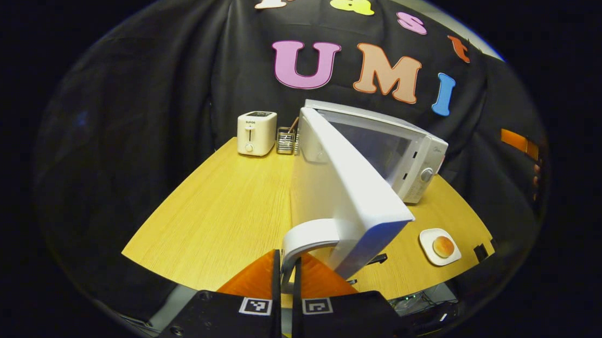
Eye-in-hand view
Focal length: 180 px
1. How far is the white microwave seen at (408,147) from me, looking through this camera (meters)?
~0.410 meters.
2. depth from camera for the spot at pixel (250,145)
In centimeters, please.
~59.1 centimeters.
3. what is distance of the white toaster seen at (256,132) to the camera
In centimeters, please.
~56.8 centimeters.
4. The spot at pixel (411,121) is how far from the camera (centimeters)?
~72.0 centimeters.
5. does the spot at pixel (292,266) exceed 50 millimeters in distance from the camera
Yes.
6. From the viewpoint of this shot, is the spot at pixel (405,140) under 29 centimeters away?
No.
